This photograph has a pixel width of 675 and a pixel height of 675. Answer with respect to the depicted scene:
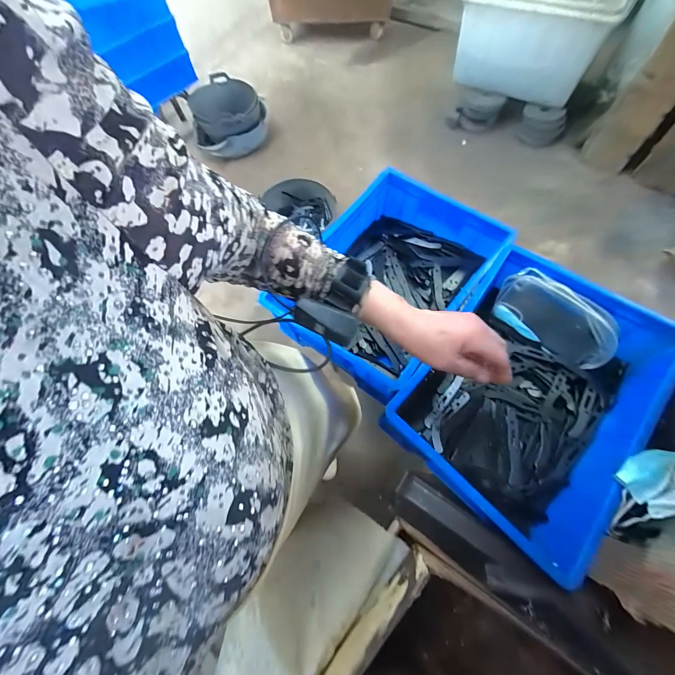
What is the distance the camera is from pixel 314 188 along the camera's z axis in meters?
1.35

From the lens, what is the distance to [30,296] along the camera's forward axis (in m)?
0.10

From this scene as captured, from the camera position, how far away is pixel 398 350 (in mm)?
596

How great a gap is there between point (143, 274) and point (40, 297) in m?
0.04

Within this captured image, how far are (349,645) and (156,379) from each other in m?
0.43

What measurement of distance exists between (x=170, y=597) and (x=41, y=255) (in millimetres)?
157

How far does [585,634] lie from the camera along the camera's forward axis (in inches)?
14.74

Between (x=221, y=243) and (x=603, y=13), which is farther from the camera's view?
(x=603, y=13)

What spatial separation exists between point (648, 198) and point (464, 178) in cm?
92.2

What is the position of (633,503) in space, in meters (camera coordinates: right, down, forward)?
(0.373, 0.209, 0.370)

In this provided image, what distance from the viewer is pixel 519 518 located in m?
0.45

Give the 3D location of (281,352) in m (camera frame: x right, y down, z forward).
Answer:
(-0.086, 0.023, 0.455)

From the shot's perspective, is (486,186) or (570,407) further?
(486,186)

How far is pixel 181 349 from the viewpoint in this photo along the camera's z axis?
15.2 cm

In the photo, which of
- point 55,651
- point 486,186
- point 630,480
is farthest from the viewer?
point 486,186

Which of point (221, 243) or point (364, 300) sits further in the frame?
point (364, 300)

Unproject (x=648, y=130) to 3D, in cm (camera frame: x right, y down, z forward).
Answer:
(145.0, -96.7, 137.1)

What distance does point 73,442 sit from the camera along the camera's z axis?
11.3 cm

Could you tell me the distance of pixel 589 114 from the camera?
183.1cm

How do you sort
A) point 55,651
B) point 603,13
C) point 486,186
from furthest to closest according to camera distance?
point 486,186 > point 603,13 > point 55,651

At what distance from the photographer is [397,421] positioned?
43.6 cm

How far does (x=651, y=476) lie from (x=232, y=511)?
490mm

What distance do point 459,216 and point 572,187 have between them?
1.59 metres
